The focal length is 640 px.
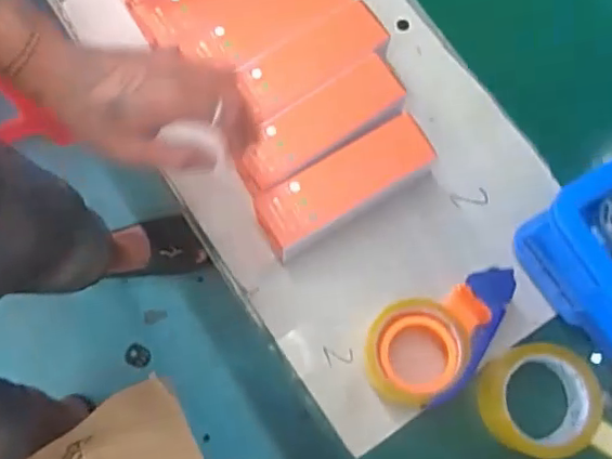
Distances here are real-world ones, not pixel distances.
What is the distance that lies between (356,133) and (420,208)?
0.112 m

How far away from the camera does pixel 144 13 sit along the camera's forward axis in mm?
650

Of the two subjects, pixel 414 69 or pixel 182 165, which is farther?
pixel 414 69

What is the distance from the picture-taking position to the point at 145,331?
1377mm

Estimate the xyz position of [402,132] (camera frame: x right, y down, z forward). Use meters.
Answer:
(0.094, -0.094, 0.623)

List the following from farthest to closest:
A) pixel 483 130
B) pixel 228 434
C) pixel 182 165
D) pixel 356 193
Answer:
pixel 228 434, pixel 483 130, pixel 356 193, pixel 182 165

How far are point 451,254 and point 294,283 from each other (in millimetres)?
163

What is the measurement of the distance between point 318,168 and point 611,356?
33.4 cm

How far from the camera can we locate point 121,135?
0.454 metres

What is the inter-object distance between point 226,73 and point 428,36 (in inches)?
12.60

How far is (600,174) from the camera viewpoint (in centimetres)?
54.9

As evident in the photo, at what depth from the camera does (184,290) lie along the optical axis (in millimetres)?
1392

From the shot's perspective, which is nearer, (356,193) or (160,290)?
(356,193)

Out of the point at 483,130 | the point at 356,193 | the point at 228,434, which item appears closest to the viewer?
the point at 356,193

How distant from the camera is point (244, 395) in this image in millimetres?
1337

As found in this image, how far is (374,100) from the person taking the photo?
0.628 metres

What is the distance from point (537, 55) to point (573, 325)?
54.5 cm

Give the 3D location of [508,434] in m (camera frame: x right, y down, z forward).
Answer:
(0.189, 0.192, 0.600)

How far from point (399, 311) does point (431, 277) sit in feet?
0.229

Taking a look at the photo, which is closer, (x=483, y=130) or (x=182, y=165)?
(x=182, y=165)

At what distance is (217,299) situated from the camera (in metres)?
1.386

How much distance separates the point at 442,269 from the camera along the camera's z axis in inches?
25.66

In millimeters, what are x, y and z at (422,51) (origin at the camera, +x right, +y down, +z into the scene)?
(128, -195, 701)
